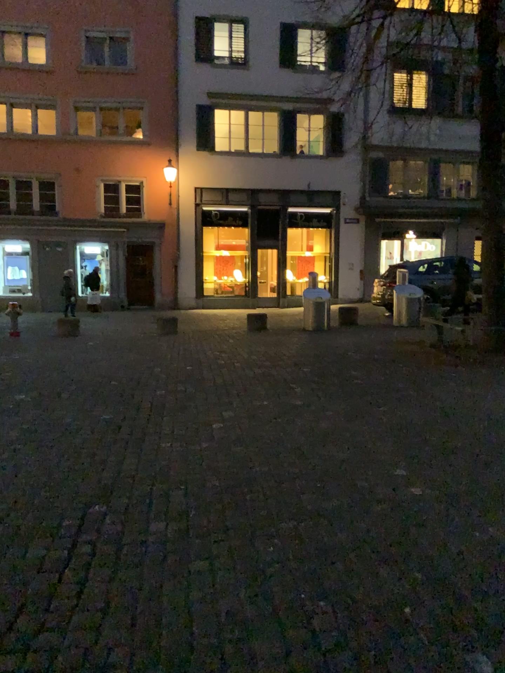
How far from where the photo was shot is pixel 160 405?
16.3 ft

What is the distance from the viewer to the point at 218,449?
12.6 feet

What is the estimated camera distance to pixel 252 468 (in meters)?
3.49

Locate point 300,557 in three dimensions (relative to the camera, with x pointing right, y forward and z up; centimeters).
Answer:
(21, 242, -99)

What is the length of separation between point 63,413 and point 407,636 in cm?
354

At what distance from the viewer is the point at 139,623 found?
6.53 ft

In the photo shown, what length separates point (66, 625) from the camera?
1.98 meters

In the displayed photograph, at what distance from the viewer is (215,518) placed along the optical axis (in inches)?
111

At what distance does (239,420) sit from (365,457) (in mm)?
1216

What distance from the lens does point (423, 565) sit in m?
2.35

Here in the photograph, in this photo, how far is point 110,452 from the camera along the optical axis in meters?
3.79

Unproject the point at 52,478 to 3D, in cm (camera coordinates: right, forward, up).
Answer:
(-119, 333, -89)

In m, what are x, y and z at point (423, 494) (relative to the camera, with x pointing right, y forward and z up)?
(0.95, 3.08, -0.91)

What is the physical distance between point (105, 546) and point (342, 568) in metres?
1.06

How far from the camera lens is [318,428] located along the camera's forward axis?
431 centimetres

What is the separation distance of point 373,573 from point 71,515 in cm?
153

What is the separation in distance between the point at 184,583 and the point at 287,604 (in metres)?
0.43
